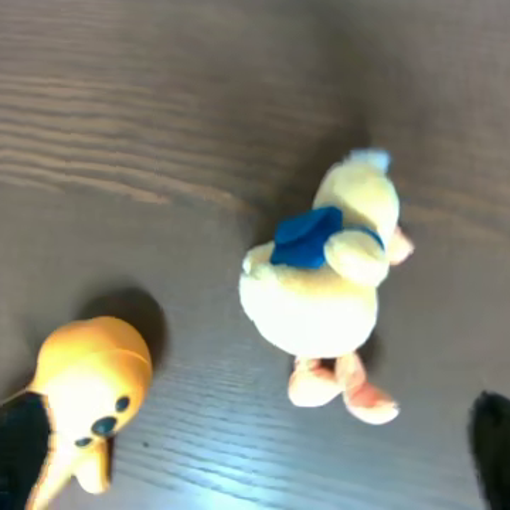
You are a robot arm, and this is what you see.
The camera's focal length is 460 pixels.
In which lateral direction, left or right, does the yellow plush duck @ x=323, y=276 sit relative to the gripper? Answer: Right for the yellow plush duck @ x=323, y=276.
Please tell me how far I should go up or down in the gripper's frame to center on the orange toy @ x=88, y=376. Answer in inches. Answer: It's 3.3in down.
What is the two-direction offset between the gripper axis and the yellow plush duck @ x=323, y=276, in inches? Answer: Move the gripper 1.4in right and 1.6in down.
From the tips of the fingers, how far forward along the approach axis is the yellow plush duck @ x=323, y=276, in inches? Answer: Approx. 5.3in.
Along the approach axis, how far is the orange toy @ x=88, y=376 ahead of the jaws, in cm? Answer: Around 11.1cm forward.
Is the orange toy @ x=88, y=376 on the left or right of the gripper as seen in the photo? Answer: Left!
